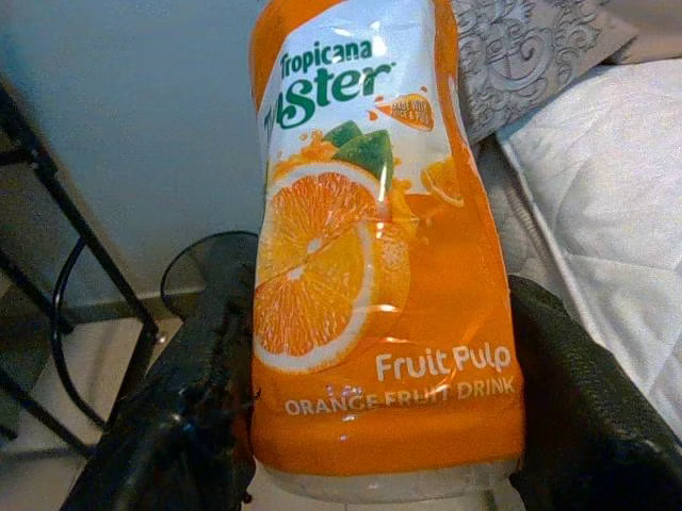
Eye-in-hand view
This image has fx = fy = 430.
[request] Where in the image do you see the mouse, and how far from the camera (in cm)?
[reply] I don't see any mouse in this image.
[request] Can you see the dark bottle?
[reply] no
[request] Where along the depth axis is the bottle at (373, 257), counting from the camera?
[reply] Maybe 6.6 cm.
